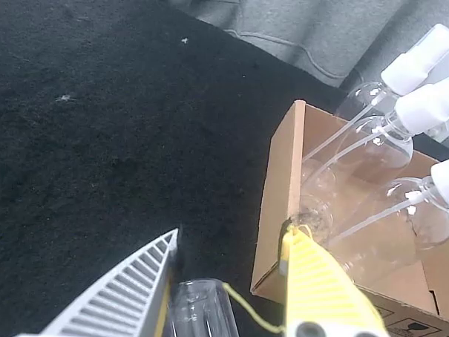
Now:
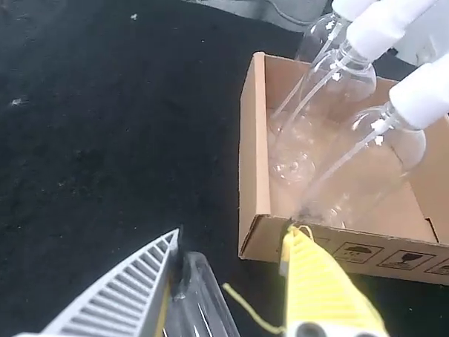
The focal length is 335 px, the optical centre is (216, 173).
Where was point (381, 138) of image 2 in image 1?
[413, 208]
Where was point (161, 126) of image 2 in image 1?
[194, 149]
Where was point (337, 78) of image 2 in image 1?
[377, 142]
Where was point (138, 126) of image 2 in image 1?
[173, 144]
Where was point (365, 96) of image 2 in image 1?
[399, 165]
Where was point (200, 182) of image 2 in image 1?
[223, 210]
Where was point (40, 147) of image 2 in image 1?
[80, 145]
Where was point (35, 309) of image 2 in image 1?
[50, 303]
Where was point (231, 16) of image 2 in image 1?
[272, 58]
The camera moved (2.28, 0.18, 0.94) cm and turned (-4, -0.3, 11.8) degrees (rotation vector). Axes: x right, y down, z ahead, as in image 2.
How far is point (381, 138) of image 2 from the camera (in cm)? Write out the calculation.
In image 1: (413, 208)
Lens distortion: small
Corrected for the turn = (413, 208) rotated by (4, 0.3, -11.8) degrees = (416, 144)
Shift in x = 416 - 381 = 35 px
Pixels from centre = 416 - 216 = 200 px
Depth = (focal length · move right - pixels from centre · move ahead) / shift = (335 · 2.28 - 200 · 0.94) / 35 = (763.8 - 188) / 35 = 575.8 / 35 = 16.5 cm
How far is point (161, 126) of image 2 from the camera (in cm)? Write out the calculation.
In image 1: (194, 149)
Lens distortion: small
Corrected for the turn = (194, 149) rotated by (4, 0.3, -11.8) degrees = (189, 130)
Shift in x = 189 - 161 = 28 px
Pixels from centre = 189 - 216 = -27 px
Depth = (focal length · move right - pixels from centre · move ahead) / shift = (335 · 2.28 - (-27) · 0.94) / 28 = (763.8 - (-25.38)) / 28 = 789.18 / 28 = 28.2 cm
